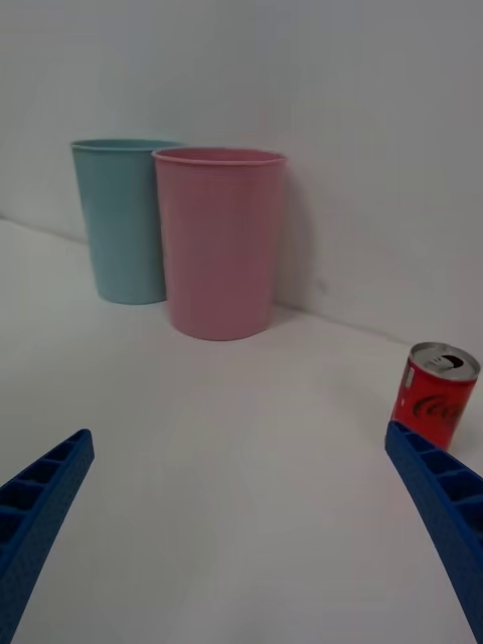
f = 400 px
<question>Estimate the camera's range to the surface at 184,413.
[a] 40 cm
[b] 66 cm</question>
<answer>a</answer>
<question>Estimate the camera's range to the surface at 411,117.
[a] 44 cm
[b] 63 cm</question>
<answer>a</answer>
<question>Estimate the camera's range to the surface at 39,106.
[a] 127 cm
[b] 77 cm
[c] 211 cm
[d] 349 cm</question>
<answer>b</answer>
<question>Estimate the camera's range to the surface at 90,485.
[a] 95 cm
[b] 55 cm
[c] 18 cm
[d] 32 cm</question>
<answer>d</answer>
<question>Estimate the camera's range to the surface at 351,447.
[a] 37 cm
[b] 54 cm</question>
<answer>a</answer>
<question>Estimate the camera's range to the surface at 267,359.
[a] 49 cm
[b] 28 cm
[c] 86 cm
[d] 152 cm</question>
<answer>a</answer>
